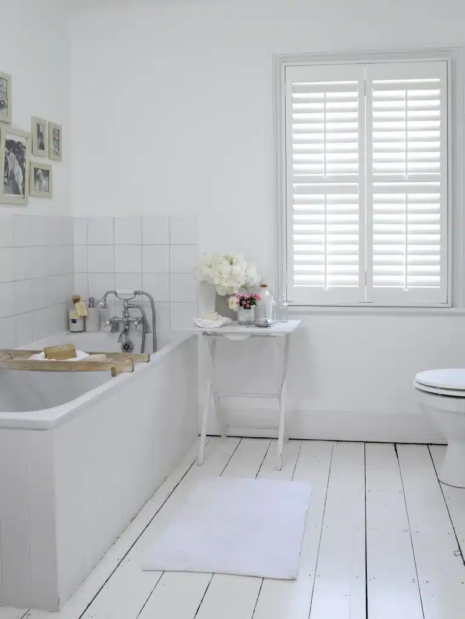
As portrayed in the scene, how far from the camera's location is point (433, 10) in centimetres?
377

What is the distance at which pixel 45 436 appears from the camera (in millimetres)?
2225

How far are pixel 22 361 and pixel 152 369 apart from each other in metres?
0.60

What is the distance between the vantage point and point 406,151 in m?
3.85

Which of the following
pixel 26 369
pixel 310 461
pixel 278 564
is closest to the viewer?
pixel 278 564

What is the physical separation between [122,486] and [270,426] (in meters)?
1.21

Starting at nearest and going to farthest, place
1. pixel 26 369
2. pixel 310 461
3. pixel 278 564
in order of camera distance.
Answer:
pixel 278 564
pixel 26 369
pixel 310 461

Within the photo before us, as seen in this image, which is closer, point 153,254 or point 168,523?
point 168,523

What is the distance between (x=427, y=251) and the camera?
12.7 ft

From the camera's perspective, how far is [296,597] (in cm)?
231

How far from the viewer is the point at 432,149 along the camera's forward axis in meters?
3.83

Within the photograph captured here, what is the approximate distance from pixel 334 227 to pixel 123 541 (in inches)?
80.3

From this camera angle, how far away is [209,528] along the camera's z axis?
284 cm

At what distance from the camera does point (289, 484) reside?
3.33 metres

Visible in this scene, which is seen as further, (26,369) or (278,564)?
(26,369)

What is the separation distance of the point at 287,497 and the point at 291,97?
2131 mm

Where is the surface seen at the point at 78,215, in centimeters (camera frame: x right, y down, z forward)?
(-90, -55, 418)

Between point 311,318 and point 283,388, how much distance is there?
448 mm

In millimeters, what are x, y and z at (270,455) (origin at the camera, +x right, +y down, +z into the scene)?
(203, 771, 3789)

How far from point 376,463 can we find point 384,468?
9 centimetres

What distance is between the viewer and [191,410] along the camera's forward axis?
4.08 m

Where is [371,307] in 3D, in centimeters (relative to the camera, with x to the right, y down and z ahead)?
(76, -1, 393)

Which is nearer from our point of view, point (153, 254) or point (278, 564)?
point (278, 564)
